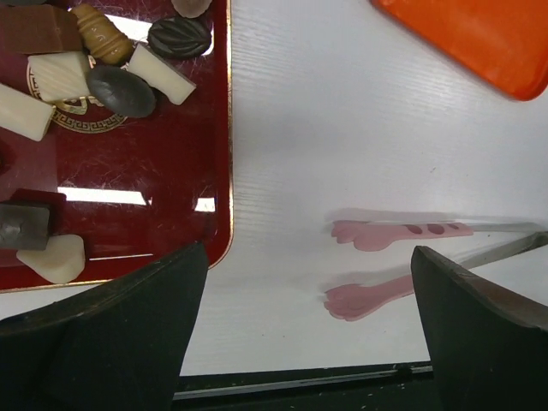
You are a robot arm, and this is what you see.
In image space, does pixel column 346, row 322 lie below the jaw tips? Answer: Yes.
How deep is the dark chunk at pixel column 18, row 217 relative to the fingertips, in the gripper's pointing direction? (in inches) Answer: Roughly 1.7 inches ahead of the tips.
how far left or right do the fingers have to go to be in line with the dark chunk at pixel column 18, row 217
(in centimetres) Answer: My estimate is 16.6 centimetres left.
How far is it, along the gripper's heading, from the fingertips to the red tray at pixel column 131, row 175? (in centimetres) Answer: About 8.2 centimetres along the axis.
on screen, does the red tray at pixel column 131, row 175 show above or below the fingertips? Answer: The red tray at pixel column 131, row 175 appears above the fingertips in the image.
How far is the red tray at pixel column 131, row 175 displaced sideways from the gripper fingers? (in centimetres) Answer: 11.8 centimetres left.
